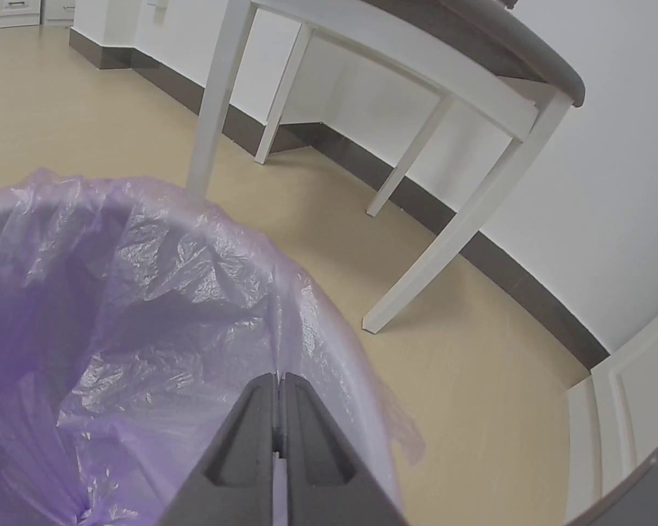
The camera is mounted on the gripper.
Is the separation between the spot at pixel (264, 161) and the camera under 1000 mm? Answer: Yes.
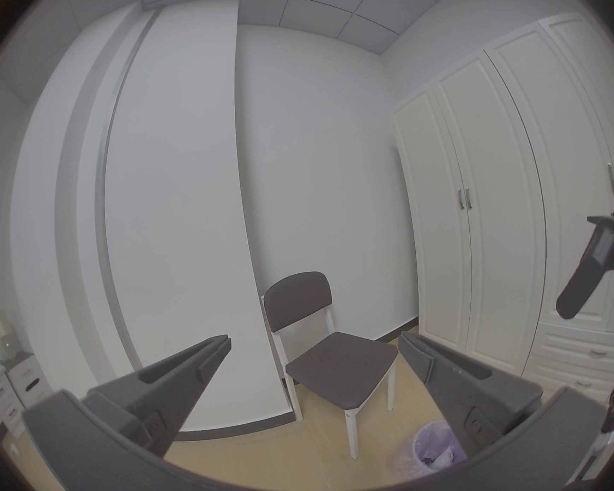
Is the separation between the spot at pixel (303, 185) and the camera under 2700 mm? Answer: Yes.
